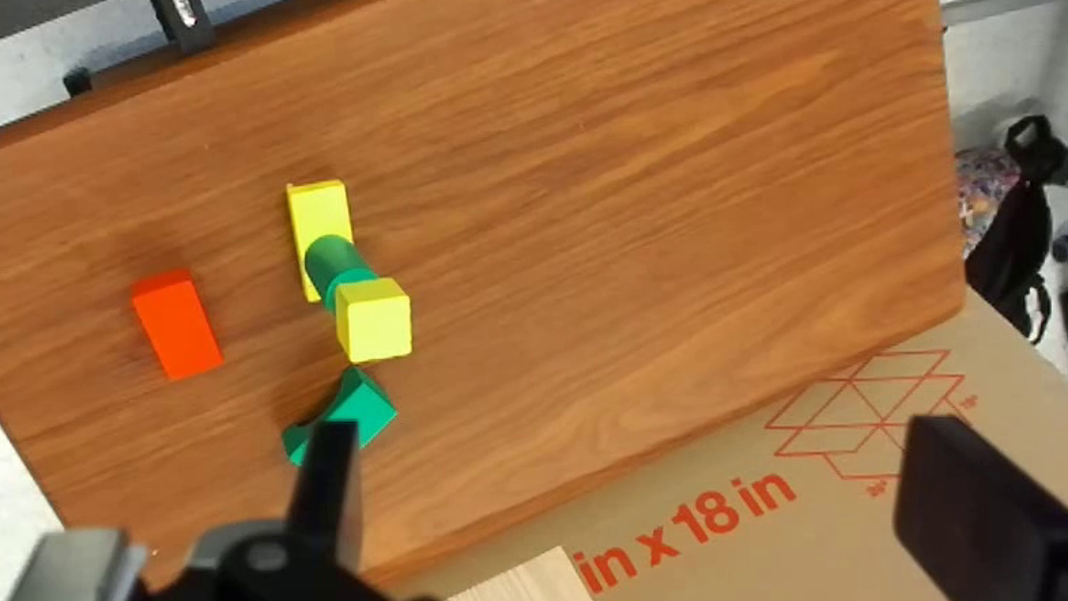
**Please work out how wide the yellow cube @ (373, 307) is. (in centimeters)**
About 3.6 cm

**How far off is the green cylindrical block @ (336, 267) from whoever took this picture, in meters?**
About 0.503 m

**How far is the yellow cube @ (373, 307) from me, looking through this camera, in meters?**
About 0.468 m

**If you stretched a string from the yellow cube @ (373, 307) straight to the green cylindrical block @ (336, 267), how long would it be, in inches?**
About 1.8 in

